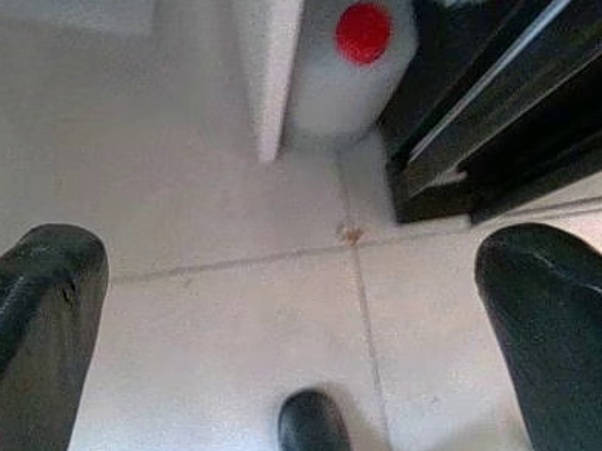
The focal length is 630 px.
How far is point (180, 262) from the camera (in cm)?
67.6
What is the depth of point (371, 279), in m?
0.675
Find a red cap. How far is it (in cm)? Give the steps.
Position in the image: (361, 33)
Edges: (363, 2), (363, 65)
Size in pixels = 65 - 2 = 63 px
Real size: about 4.6 cm
Depth = focal length * real size / size in pixels = 630 * 4.6 / 63 = 46.0 cm
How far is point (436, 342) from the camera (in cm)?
66.3
